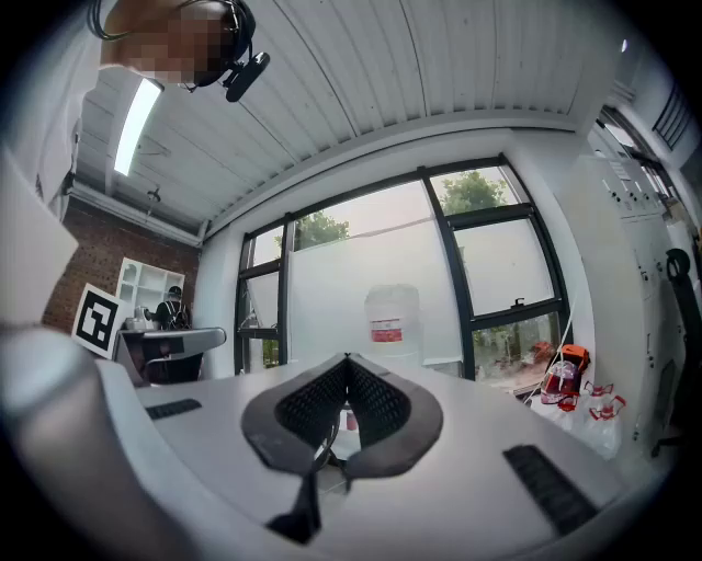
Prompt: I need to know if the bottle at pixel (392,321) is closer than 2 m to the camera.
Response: Yes

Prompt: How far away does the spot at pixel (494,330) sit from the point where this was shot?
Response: 1.007 m.

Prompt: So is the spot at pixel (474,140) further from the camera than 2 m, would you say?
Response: No

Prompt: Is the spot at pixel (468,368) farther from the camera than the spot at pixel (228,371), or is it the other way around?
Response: The more distant is the spot at pixel (228,371).

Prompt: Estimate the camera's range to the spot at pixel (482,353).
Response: It's about 1.015 m away.

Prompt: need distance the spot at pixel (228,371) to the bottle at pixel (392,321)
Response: Around 2.338 m.

